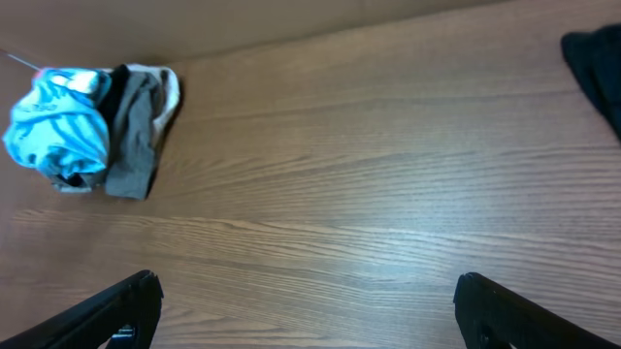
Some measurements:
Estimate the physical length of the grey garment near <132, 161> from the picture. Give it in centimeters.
~25.6 cm
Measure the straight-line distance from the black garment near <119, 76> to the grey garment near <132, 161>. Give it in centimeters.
~17.0 cm
